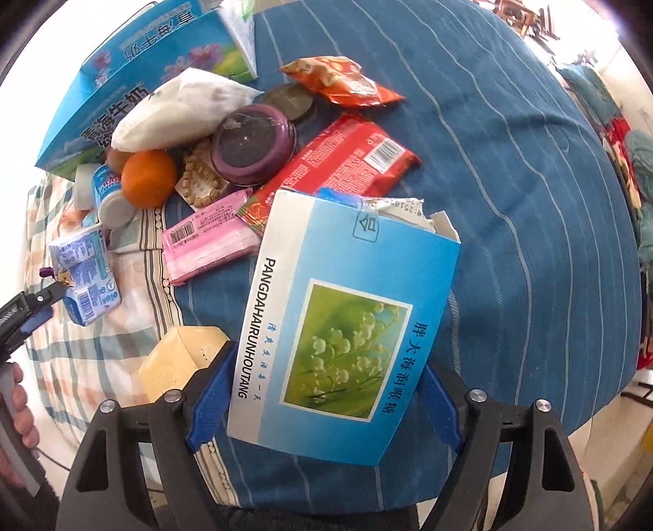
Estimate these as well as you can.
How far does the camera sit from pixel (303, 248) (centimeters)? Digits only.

8.5

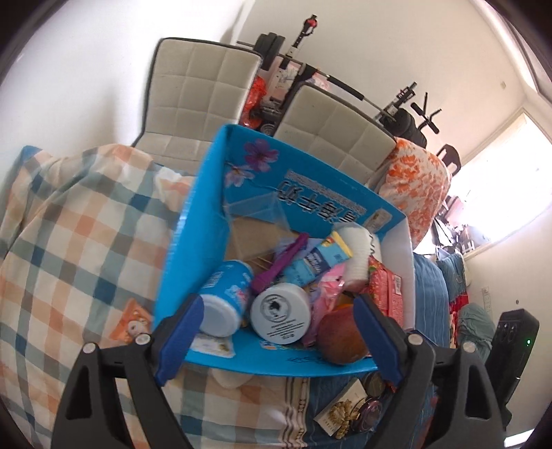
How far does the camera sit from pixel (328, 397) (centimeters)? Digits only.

27.5

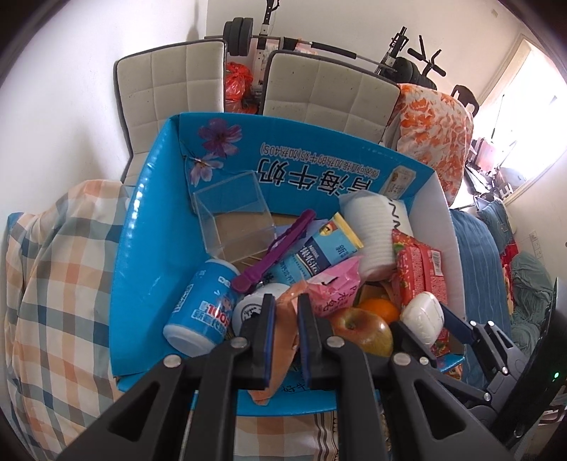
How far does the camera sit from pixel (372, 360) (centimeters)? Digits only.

7.2

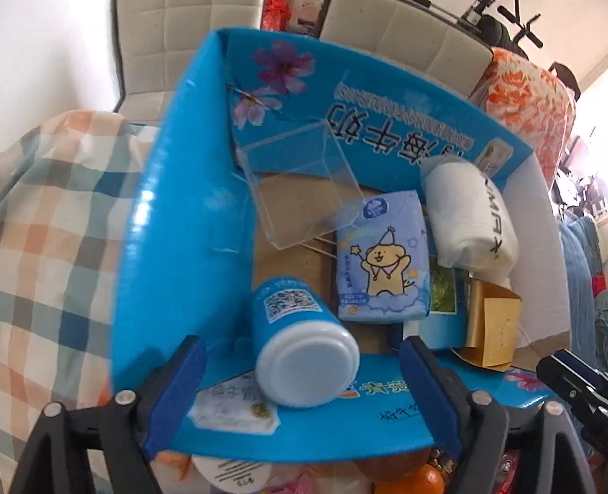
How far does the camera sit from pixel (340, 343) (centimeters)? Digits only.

12.4

